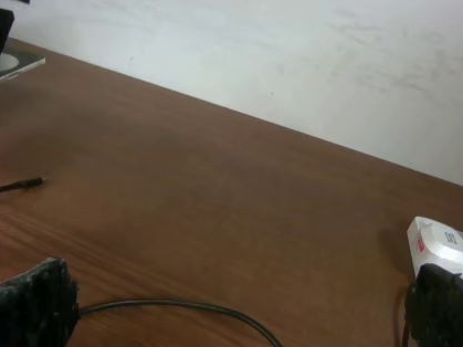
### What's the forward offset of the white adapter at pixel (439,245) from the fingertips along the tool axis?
The remaining forward travel before the fingers are even with the white adapter at pixel (439,245) is 197 millimeters.

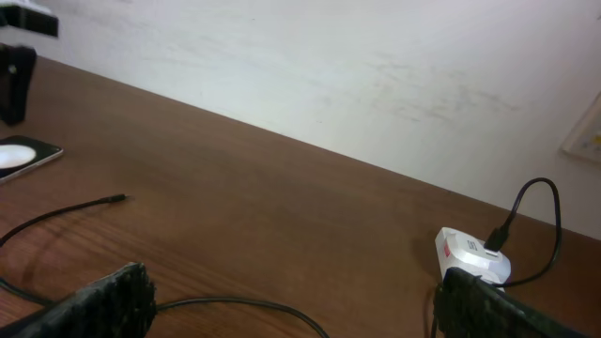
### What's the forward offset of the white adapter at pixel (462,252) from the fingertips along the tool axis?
The remaining forward travel before the fingers are even with the white adapter at pixel (462,252) is 197 millimeters.

